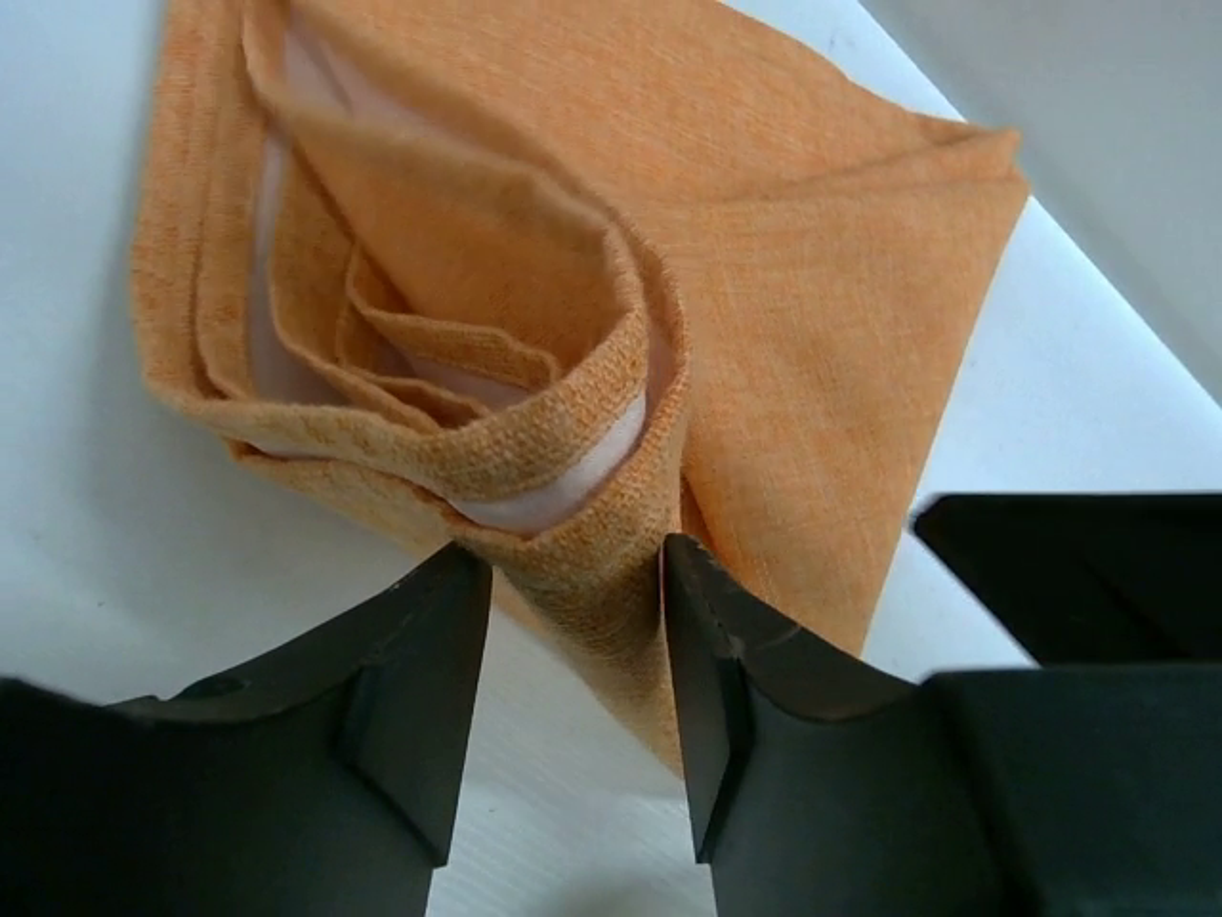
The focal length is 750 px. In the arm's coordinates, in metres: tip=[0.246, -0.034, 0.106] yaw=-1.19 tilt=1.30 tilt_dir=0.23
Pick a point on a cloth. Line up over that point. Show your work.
Cloth: at (634, 190)
Spot straight below the gripper: (586, 550)
Gap right in the image ≈ 0.064 m
Gap up in the image ≈ 0.190 m
Image right, in the arm's axes = (cos(yaw), sin(yaw)) = (cos(-1.19), sin(-1.19)) = (0.372, -0.928)
Image up, in the arm's axes = (-sin(yaw), cos(yaw)) = (0.928, 0.372)
Move = gap right × image right + gap up × image up = 0.064 × (0.372, -0.928) + 0.190 × (0.928, 0.372) = (0.200, 0.011) m
Target = tip + move = (0.246, -0.034) + (0.200, 0.011) = (0.446, -0.023) m
Distance to move = √(0.200² + 0.011²) = 0.200 m
Already lined up (within 0.02 m)? 0.200 ≥ 0.02, so no
